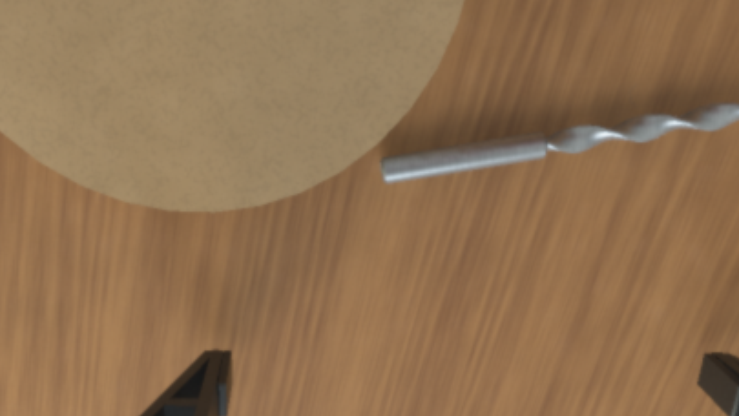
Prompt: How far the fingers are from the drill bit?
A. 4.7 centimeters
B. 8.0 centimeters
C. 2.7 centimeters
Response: A. 4.7 centimeters

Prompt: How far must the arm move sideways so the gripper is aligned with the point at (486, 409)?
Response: right 0.6 centimeters

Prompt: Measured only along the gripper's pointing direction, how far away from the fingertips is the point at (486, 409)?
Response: 0.5 centimeters

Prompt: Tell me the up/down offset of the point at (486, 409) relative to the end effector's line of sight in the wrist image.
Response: down 1.3 centimeters

